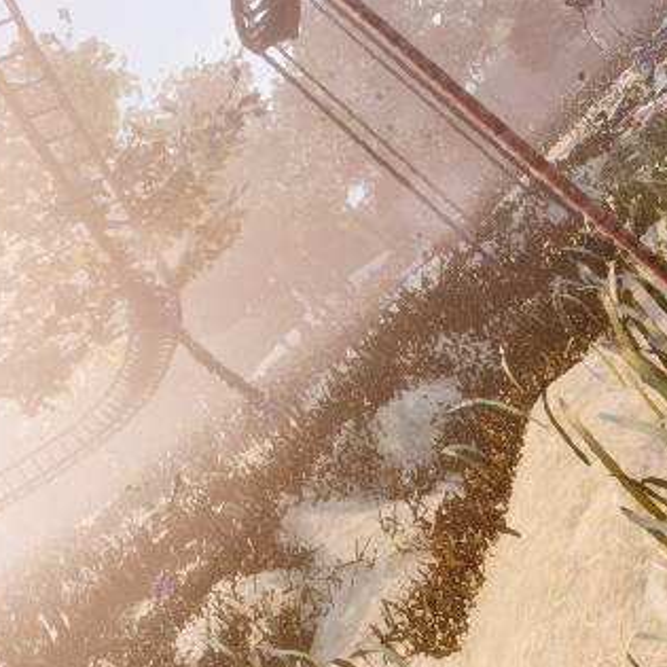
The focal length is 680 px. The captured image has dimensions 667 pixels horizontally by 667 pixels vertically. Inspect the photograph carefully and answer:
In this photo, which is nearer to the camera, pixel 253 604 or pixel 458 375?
pixel 253 604

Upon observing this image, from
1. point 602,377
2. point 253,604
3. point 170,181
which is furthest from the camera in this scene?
point 170,181

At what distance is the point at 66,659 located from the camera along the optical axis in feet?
51.2

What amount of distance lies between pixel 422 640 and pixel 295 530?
5.61 metres

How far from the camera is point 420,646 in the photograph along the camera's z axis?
7.09m

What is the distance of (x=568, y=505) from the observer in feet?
19.5

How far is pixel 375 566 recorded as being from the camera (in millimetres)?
10107

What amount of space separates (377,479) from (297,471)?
5.75 ft

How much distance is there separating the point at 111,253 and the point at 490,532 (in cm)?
1818

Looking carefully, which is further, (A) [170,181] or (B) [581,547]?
(A) [170,181]

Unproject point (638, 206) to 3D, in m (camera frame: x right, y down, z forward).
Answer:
(5.95, -2.60, 13.67)

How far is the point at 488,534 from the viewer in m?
8.69

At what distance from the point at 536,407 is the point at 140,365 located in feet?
89.5

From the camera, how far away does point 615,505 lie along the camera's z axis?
5.18m

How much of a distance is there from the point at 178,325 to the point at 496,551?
853 inches

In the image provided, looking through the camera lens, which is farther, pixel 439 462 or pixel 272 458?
pixel 272 458

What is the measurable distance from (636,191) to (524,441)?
8960 millimetres

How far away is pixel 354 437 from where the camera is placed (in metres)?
13.9

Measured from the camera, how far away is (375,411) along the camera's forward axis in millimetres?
13739

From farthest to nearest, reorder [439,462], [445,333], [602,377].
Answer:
[445,333], [439,462], [602,377]

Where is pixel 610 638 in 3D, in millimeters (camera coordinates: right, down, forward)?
(1579, 1713, 4409)

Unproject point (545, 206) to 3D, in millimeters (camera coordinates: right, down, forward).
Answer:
(6567, -4124, 21525)

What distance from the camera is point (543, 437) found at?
810cm
